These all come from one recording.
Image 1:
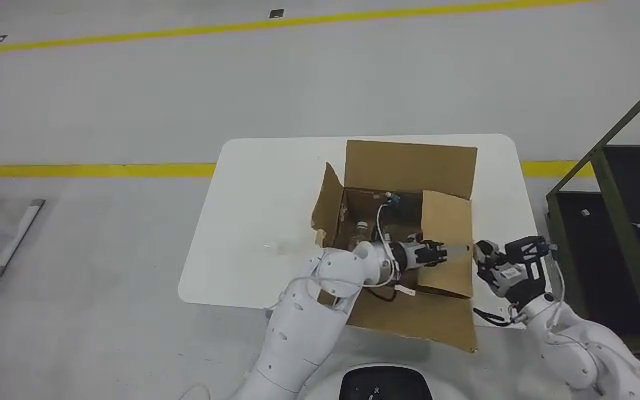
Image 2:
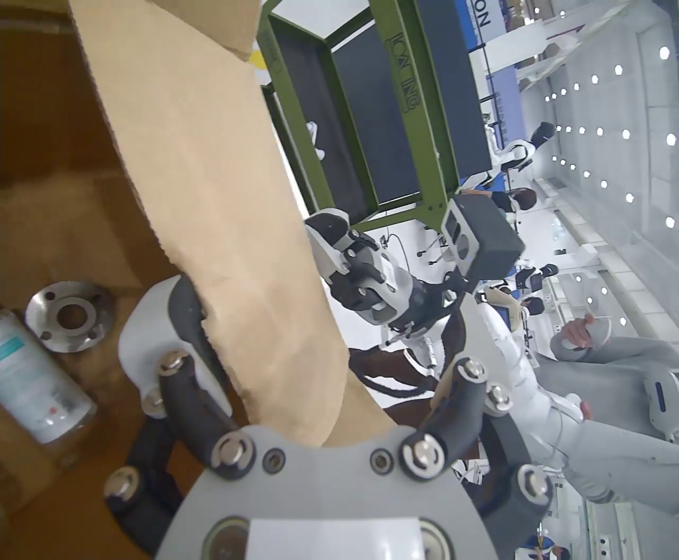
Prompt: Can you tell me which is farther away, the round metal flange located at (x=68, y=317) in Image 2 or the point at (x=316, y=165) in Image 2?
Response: the point at (x=316, y=165) in Image 2

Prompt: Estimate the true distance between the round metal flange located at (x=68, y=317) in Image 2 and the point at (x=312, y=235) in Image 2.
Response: roughly 200 millimetres

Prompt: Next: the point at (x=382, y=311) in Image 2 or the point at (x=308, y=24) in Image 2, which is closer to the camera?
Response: the point at (x=382, y=311) in Image 2

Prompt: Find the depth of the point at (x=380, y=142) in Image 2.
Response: roughly 1014 millimetres

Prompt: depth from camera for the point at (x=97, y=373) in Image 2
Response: roughly 199 millimetres

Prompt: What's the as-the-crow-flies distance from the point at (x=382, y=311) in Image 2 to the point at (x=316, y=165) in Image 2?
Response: roughly 660 millimetres

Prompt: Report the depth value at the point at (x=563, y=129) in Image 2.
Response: roughly 4665 millimetres

